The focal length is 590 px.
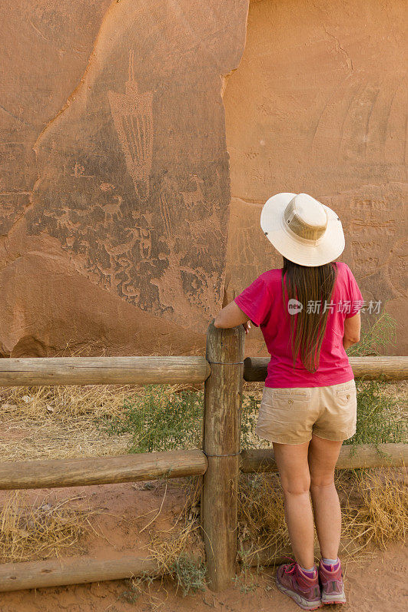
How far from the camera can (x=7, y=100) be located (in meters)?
4.31

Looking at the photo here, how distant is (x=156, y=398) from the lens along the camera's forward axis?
3445 millimetres

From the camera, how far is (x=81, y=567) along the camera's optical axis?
2532mm

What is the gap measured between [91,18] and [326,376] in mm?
3414

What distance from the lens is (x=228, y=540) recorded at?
267cm

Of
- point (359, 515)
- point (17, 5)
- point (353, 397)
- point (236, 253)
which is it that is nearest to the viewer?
point (353, 397)

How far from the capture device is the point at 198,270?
4699 millimetres

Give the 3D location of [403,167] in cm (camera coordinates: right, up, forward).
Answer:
(191, 132, 567)

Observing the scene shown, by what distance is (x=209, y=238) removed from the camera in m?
4.69

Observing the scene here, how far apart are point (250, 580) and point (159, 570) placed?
0.43 m

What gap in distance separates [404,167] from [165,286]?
8.94 ft

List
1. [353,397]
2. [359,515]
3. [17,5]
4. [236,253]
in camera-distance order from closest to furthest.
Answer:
[353,397], [359,515], [17,5], [236,253]

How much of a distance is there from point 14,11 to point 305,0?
270 cm

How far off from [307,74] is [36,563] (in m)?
4.74

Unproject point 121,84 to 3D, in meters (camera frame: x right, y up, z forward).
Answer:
(-0.62, 1.68, 4.49)

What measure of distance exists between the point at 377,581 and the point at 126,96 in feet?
12.0

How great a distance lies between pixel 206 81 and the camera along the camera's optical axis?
4.64 m

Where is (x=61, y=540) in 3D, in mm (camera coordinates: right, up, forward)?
(-636, -1052, 2650)

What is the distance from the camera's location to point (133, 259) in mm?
4543

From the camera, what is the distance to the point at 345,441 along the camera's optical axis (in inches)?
123

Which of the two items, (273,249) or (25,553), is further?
(273,249)

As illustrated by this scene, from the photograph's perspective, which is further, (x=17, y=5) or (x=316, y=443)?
(x=17, y=5)

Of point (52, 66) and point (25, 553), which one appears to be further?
point (52, 66)
